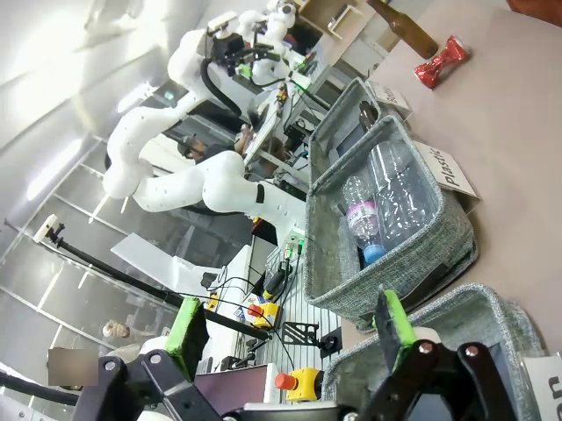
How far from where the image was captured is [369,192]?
53.3 cm

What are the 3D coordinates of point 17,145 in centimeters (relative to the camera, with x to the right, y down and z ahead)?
(-264.7, -72.0, 237.3)

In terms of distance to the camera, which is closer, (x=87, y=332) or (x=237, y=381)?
(x=237, y=381)

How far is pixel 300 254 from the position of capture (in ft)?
3.346

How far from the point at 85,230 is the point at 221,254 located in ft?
6.198

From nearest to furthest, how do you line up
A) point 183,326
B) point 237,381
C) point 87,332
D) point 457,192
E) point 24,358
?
1. point 183,326
2. point 457,192
3. point 237,381
4. point 24,358
5. point 87,332

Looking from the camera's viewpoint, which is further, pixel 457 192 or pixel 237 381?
pixel 237 381

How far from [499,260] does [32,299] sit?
369.9 centimetres

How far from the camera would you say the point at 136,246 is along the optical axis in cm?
122.6

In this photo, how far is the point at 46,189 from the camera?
125.15 inches

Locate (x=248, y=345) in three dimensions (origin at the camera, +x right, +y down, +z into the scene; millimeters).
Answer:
(-102, 411, 965)

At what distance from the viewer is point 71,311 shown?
2771mm

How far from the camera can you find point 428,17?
0.687 metres

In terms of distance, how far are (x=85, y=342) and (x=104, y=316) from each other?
0.384 metres

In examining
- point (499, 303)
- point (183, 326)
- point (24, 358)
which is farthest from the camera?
point (24, 358)

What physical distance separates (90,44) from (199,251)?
295.5 centimetres

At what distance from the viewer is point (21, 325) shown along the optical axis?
231.5cm

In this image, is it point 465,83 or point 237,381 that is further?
point 237,381

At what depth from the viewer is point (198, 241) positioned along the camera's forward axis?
4.284m

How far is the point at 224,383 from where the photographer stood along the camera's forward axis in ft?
2.786

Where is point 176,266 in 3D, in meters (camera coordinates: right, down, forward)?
(-0.439, 0.210, 1.298)

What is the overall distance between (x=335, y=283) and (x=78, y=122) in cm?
399.3

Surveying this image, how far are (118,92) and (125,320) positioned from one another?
295.3 centimetres
